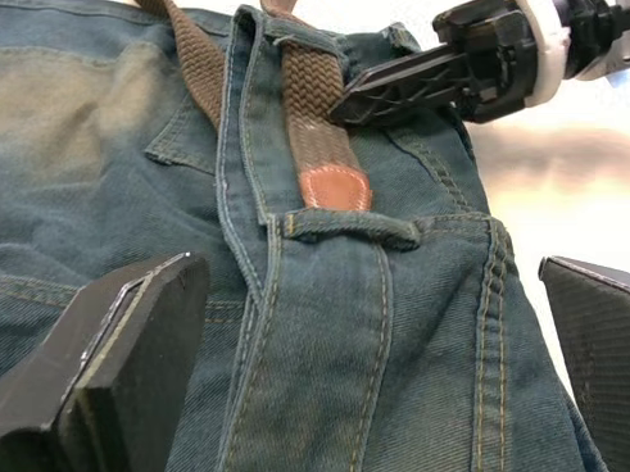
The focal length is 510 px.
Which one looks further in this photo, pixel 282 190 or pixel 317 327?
pixel 282 190

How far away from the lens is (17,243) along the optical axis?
0.225 m

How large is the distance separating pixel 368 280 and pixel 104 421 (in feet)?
0.423

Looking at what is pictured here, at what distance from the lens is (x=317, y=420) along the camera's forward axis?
154 millimetres

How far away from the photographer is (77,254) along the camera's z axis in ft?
0.726

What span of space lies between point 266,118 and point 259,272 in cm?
10.3

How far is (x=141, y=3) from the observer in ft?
1.245

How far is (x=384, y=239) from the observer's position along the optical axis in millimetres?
198

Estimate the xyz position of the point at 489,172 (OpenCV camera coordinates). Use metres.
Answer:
(0.103, -0.038, 0.293)

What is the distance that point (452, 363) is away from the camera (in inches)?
7.03

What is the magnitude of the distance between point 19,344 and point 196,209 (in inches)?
3.75

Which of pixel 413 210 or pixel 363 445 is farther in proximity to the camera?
pixel 413 210

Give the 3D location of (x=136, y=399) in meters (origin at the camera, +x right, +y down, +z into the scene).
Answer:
(-0.024, 0.022, 0.067)

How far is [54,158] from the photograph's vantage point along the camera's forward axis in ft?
0.887

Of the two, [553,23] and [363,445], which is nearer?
[363,445]

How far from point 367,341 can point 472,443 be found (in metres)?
0.048

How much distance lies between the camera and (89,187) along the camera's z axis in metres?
0.254

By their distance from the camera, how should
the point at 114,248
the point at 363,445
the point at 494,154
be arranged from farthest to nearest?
the point at 494,154, the point at 114,248, the point at 363,445

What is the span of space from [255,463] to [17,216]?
172 millimetres

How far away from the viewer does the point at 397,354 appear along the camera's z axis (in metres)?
0.171

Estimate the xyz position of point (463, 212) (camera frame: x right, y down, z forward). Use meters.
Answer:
(0.070, -0.011, 0.235)

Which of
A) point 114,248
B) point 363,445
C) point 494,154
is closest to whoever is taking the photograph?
point 363,445

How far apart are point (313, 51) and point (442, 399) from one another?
7.39 inches
